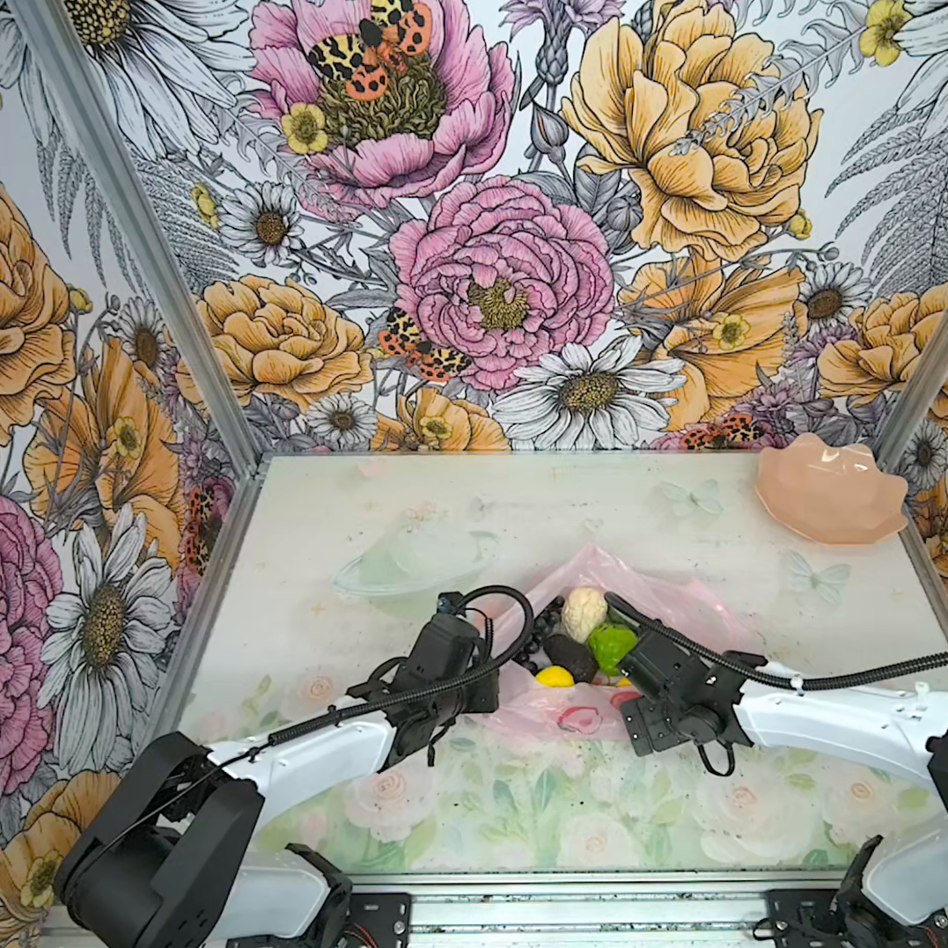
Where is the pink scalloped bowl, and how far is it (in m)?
(830, 495), 1.138 m
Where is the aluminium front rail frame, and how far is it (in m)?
(465, 928), 0.769 m
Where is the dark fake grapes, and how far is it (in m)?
(535, 635), 0.957 m
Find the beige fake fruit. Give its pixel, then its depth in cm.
(579, 613), 95.9 cm
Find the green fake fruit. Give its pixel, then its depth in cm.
(607, 642), 91.6 cm
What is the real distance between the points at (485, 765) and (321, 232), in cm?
77.1
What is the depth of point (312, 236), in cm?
95.0
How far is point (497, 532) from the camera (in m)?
1.133
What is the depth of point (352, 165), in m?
0.886
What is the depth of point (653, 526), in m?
1.151
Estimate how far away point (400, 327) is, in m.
1.074
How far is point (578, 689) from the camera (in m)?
0.878
